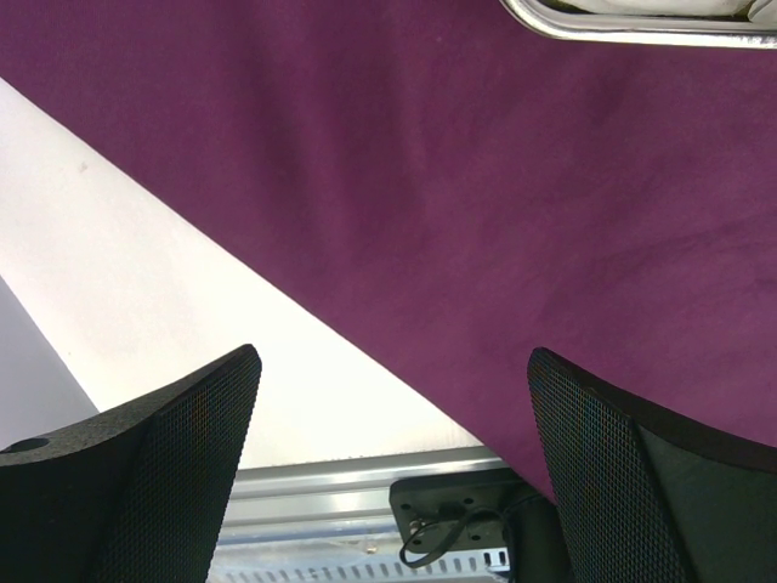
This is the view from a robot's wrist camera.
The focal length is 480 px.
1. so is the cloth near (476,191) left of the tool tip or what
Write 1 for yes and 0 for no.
0
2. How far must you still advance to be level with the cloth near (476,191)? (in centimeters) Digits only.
8.5
